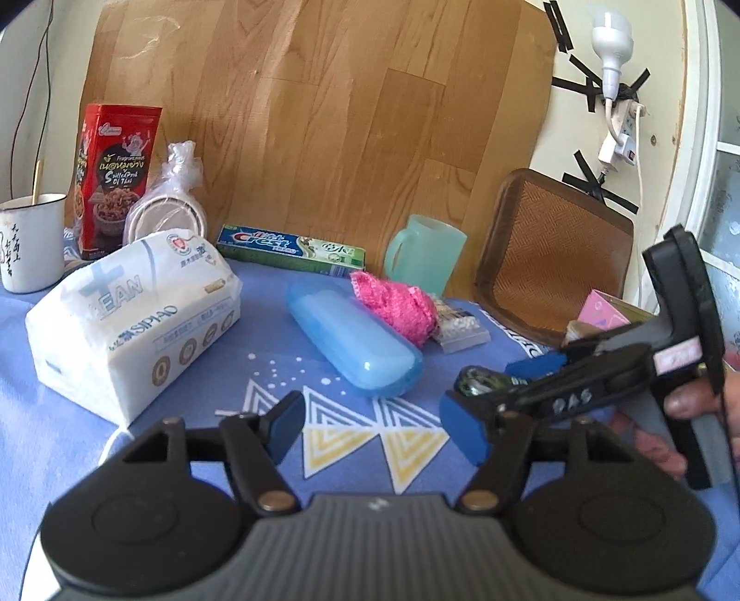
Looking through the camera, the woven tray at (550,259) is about 0.537 meters away.
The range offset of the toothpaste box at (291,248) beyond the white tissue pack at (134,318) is 0.286 meters.
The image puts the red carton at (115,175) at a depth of 0.289 meters.
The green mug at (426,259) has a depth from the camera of 0.436 meters.
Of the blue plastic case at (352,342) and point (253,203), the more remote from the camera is point (253,203).
